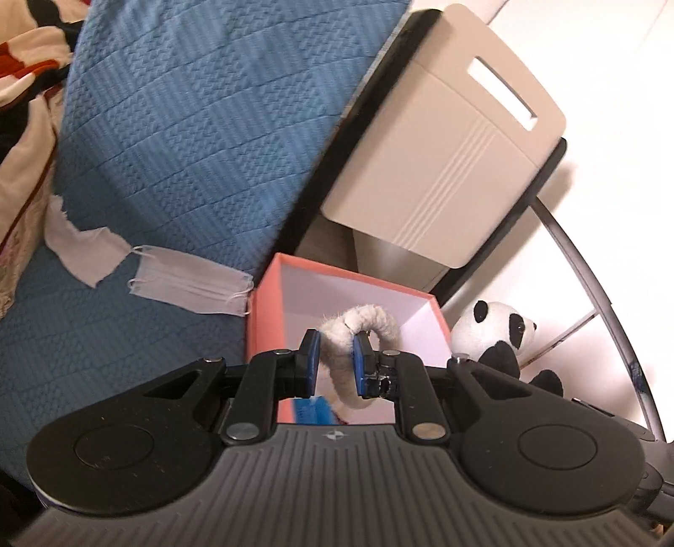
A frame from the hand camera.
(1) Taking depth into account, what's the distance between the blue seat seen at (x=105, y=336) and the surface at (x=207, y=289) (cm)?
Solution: Around 17.0 centimeters, point to point.
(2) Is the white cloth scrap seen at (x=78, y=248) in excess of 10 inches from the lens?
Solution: yes
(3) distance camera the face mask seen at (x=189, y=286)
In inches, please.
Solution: It's roughly 16.8 inches from the lens.
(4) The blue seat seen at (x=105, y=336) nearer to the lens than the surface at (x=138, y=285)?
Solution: yes
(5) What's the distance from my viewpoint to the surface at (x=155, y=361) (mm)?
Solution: The camera is 339 millimeters from the surface at (x=155, y=361).
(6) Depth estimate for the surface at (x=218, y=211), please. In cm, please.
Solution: It's 38.9 centimeters away.
